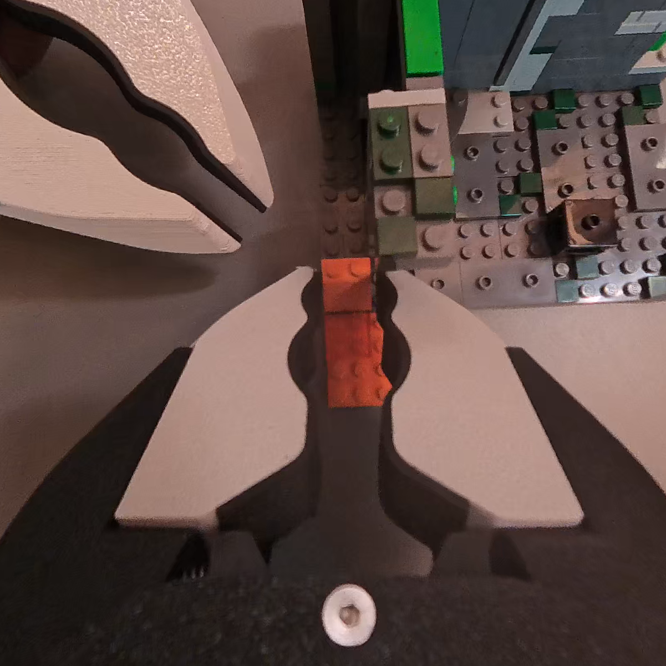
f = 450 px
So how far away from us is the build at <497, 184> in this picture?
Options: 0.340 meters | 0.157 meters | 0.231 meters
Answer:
0.157 meters
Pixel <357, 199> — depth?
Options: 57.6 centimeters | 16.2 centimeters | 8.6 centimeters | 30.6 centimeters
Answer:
16.2 centimeters
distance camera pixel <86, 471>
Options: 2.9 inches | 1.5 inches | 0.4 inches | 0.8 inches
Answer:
2.9 inches
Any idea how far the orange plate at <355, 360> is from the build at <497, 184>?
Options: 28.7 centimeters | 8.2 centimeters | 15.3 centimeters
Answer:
8.2 centimeters
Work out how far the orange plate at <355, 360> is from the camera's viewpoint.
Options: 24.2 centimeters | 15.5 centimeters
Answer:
15.5 centimeters
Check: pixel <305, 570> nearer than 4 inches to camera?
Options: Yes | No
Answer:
No
